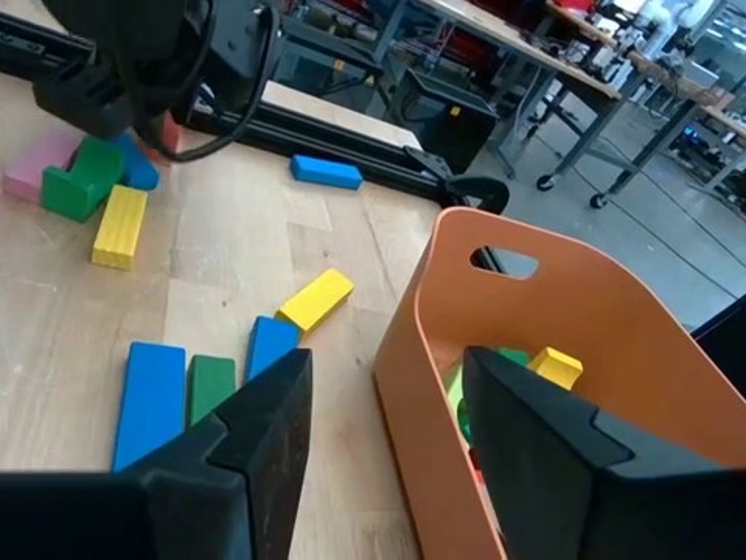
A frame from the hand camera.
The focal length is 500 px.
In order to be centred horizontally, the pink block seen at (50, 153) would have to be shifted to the right.
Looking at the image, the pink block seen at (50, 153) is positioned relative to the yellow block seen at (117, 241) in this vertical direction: up.
